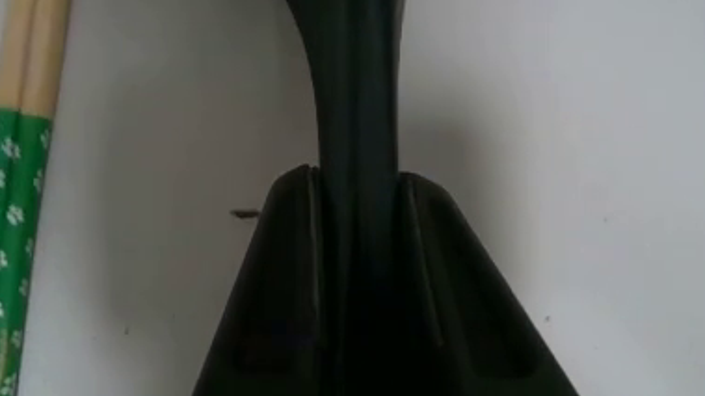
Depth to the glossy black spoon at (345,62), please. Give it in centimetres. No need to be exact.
11
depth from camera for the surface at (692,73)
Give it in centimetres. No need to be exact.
16
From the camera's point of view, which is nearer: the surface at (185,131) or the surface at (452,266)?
surface at (452,266)
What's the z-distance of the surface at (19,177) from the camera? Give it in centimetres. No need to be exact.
14
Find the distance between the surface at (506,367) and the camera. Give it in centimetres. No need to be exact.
8
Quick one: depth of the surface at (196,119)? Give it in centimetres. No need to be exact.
15
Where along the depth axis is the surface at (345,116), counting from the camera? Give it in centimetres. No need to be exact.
11
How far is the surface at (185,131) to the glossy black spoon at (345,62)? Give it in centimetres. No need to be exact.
6
